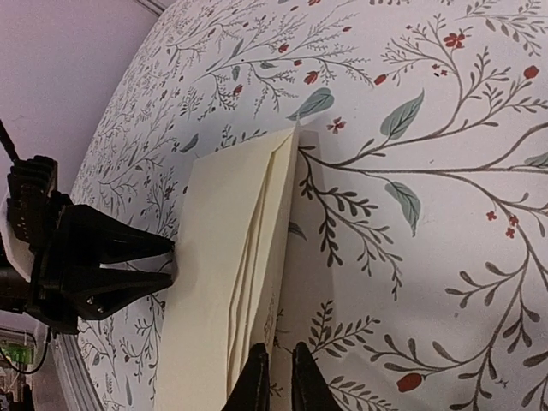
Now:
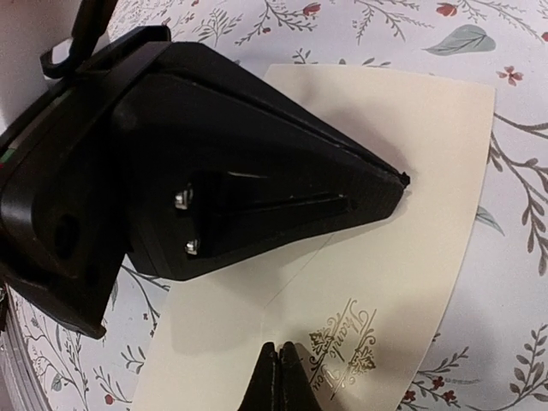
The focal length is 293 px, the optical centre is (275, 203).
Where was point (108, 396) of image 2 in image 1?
[126, 356]
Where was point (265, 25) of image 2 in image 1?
[213, 104]
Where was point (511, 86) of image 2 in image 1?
[333, 135]
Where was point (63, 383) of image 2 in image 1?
[101, 357]
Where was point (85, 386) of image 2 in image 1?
[113, 354]
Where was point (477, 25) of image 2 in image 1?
[326, 86]
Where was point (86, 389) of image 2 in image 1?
[114, 355]
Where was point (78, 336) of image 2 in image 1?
[112, 320]
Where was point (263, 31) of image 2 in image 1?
[211, 110]
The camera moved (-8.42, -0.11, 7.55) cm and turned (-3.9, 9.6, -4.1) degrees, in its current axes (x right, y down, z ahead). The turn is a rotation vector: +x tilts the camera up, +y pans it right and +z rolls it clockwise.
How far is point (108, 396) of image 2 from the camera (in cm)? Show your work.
Match in image 1: (126, 356)
Lens distortion: too large to triangulate
Depth by eye ≈ 13.4 cm
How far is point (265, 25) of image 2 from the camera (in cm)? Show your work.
Match in image 1: (213, 104)
Lens distortion: too large to triangulate
Depth by eye ≈ 15.9 cm
